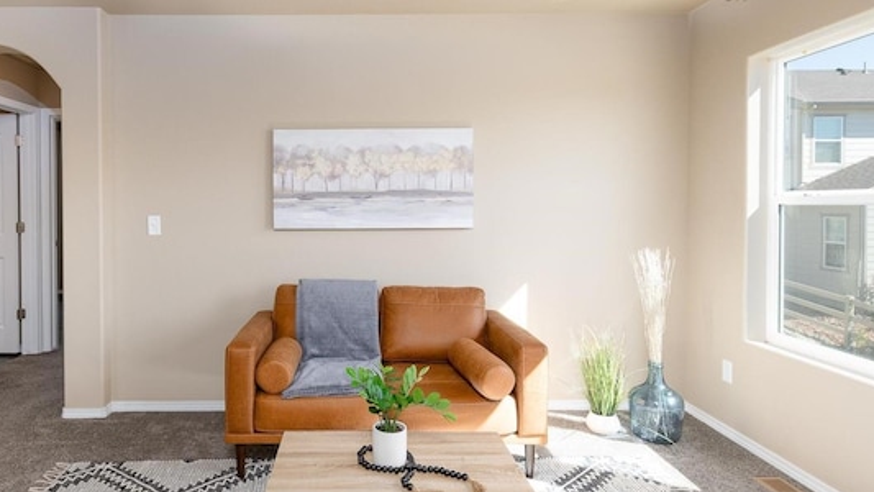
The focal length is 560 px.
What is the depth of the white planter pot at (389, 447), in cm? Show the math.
Edges: (396, 422), (396, 467)
Physical size ≈ 15.8 cm
Apparent size = 467 − 422 = 45 px
Distance = focal length × physical size ÷ apparent size = 560 × 15.8 ÷ 45 = 196.6 cm
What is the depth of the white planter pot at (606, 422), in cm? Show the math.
Edges: (584, 422), (622, 426)
Physical size ≈ 21.5 cm
Apparent size = √((622 − 584)² + (426 − 422)²) = 38 px
Distance = focal length × physical size ÷ apparent size = 560 × 21.5 ÷ 38 = 316.8 cm
